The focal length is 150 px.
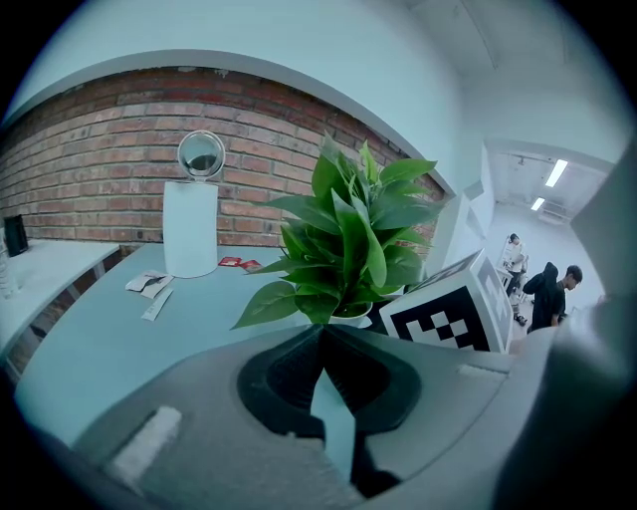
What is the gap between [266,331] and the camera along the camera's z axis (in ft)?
0.71

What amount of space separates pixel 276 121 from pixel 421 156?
2.708 feet

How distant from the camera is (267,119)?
0.43m

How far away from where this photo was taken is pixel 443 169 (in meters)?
0.86

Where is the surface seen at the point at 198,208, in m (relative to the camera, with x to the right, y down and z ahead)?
(-0.261, -0.096, 0.265)

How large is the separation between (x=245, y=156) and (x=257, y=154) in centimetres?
4.4

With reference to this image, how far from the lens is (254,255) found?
1.617 ft

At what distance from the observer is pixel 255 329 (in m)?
0.21

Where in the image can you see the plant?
[348, 239]

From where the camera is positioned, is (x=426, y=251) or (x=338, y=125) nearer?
(x=338, y=125)

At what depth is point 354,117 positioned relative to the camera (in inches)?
20.98

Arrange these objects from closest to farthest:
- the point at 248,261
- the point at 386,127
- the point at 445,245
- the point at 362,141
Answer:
the point at 248,261, the point at 386,127, the point at 362,141, the point at 445,245

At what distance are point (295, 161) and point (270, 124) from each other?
0.18 meters

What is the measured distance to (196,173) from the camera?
0.31 metres

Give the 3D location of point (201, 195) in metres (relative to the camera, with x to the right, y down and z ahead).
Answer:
(-0.254, -0.123, 0.262)

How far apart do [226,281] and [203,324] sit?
0.14 m

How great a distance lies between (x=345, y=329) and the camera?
0.313 feet

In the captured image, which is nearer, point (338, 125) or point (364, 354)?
point (364, 354)
